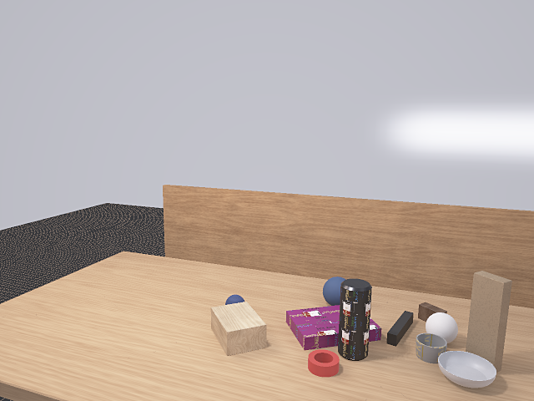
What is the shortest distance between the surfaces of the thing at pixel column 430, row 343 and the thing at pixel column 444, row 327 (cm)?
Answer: 0.9 centimetres
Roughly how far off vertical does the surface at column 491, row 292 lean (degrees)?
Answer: 0°
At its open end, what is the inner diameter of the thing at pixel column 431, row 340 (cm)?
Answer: 4.7 centimetres
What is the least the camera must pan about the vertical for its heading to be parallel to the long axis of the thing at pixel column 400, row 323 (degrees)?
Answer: 34°
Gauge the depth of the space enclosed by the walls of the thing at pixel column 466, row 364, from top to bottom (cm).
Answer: 1.9 centimetres
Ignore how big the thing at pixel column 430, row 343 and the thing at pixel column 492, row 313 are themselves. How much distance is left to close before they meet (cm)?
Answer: 3.3 centimetres
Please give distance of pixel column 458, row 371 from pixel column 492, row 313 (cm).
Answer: 11.1 centimetres
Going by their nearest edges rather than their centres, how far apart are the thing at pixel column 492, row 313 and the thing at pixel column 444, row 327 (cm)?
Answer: 3.3 centimetres
